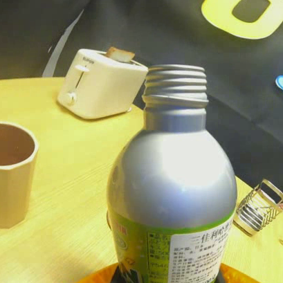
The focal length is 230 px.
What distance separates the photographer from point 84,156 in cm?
41.9

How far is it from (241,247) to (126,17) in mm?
992

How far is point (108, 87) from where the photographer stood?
0.515m

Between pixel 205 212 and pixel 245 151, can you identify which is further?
pixel 245 151

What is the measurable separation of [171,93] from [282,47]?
2.424 feet

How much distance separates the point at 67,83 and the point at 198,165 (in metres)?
0.504

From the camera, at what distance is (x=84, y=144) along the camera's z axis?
17.92 inches

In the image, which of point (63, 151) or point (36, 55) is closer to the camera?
point (63, 151)

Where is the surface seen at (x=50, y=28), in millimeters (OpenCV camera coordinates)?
(-427, -613, 862)

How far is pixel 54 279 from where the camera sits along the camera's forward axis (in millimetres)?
191

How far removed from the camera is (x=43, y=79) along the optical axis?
750 millimetres

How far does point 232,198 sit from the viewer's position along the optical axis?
0.086 m

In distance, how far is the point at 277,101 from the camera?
61.7 centimetres

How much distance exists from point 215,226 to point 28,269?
0.748 feet

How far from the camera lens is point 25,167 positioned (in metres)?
0.197

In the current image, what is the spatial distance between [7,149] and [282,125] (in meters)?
0.716

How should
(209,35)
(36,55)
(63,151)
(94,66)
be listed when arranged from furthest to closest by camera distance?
1. (36,55)
2. (209,35)
3. (94,66)
4. (63,151)

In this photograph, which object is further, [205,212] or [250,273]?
[250,273]

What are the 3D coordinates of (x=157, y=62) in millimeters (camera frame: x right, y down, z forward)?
(50, -338, 796)

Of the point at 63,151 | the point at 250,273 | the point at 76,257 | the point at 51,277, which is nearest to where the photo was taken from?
the point at 51,277

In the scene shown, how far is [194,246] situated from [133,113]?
0.645 meters

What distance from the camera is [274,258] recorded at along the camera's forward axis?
331mm

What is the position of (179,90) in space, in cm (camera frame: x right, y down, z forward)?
(1.4, -2.3, 8.6)
